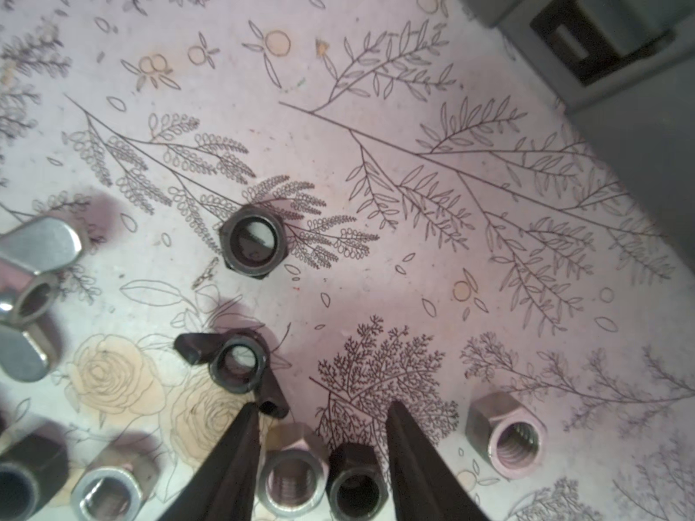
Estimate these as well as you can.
1. With respect to the black hex nut seen at x=355, y=480, is the black wing nut seen at x=236, y=364 on the right or the left as seen in the photo?
[1] right [2] left
2
2. As the frame is displayed, does the black wing nut seen at x=236, y=364 sit down or up from the black hex nut seen at x=355, y=480?
[1] down [2] up
2
3. For reaching the black wing nut seen at x=236, y=364, does the silver hex nut seen at x=292, y=478 go up or down in the picture?
[1] down [2] up
2
